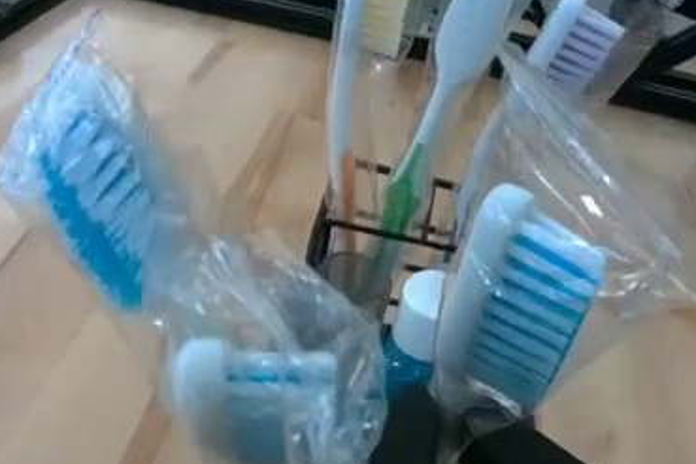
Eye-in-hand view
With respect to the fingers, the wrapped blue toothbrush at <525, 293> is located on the right.
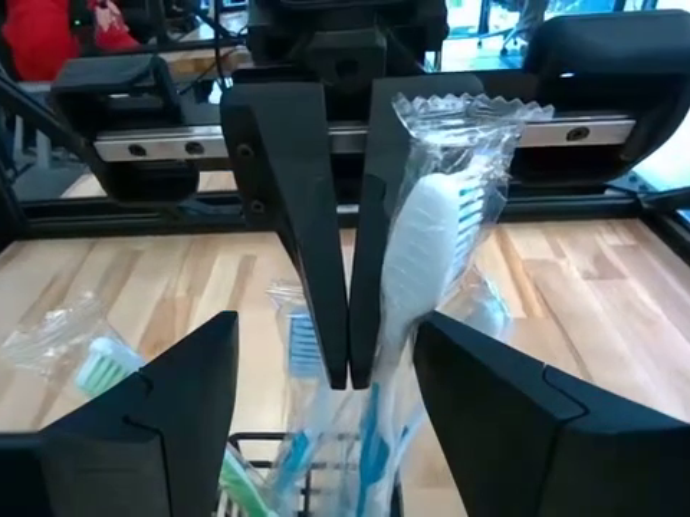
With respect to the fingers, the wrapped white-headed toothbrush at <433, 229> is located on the right.
